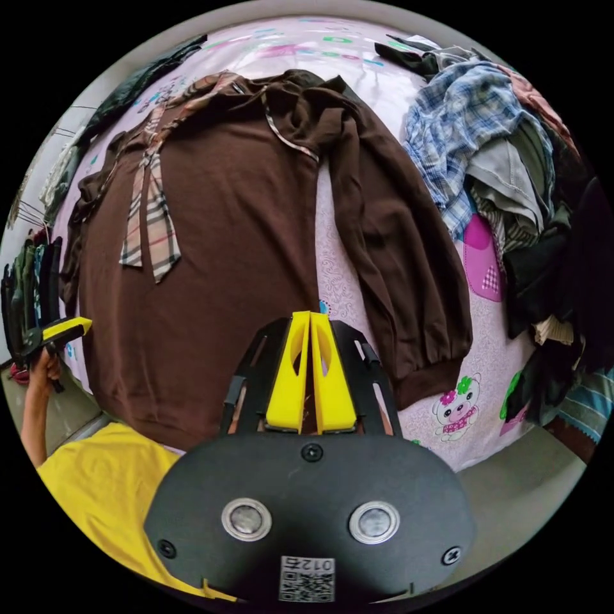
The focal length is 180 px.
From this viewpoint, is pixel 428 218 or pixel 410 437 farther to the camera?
pixel 410 437

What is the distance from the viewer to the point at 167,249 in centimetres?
20.3

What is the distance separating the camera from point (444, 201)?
17.4 cm

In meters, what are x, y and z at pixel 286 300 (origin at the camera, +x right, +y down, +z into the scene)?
(-0.026, -0.015, 0.212)

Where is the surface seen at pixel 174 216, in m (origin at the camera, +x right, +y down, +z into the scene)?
(-0.197, -0.141, 0.197)

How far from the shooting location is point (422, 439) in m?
0.248

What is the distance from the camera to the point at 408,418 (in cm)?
24.2

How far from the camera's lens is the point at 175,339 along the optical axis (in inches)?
8.66

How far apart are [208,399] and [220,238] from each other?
0.232 meters

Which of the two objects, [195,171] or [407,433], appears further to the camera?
[407,433]

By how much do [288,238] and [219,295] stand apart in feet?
0.368

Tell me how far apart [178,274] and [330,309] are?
8.49 inches

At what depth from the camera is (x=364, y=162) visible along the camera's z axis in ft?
0.609

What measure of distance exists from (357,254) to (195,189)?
245 millimetres

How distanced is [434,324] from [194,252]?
0.337 meters

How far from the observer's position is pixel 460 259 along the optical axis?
0.599 feet

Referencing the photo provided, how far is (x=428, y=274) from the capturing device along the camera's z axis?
0.651ft

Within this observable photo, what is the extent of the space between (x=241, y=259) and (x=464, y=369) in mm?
392

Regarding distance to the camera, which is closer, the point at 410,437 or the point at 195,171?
the point at 195,171

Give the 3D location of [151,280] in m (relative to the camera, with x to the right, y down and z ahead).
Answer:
(-0.239, -0.049, 0.208)

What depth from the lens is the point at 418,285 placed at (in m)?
0.206
